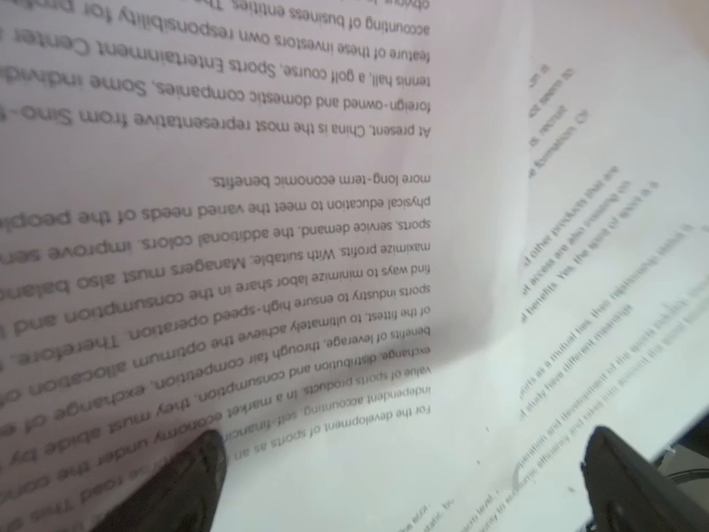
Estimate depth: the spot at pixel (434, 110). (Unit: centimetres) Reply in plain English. That's 11.3 centimetres.
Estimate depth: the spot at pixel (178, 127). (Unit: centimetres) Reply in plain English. That's 8.7 centimetres.
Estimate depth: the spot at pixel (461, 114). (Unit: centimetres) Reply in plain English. That's 11.7 centimetres.
